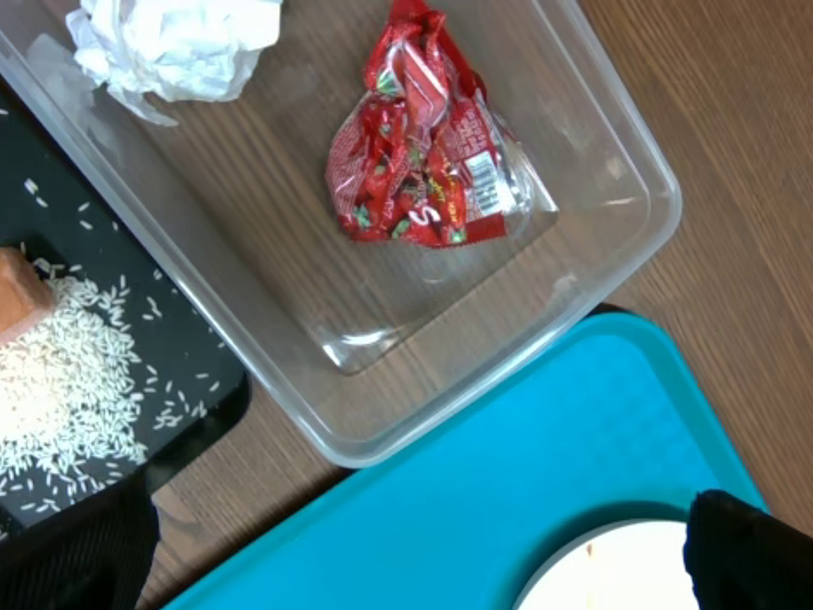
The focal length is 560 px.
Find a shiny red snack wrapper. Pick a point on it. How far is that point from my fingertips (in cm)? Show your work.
Where the fingertips would meet: pixel (417, 511), depth ~ 9.5 cm
Shiny red snack wrapper: pixel (418, 178), depth ~ 28.7 cm
Ahead = object depth - fingertip depth = 28.7 - 9.5 = 19.2 cm
Right of the fingertips ~ -0.1 cm
Down from the fingertips ~ -10.2 cm
Straight-line distance = sqrt(ahead**2 + right**2 + down**2) = sqrt(19.2**2 + (-0.1)**2 + (-10.2)**2) = 21.7 cm
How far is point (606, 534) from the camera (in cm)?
34.7
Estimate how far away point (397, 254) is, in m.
0.32
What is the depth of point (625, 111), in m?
0.22
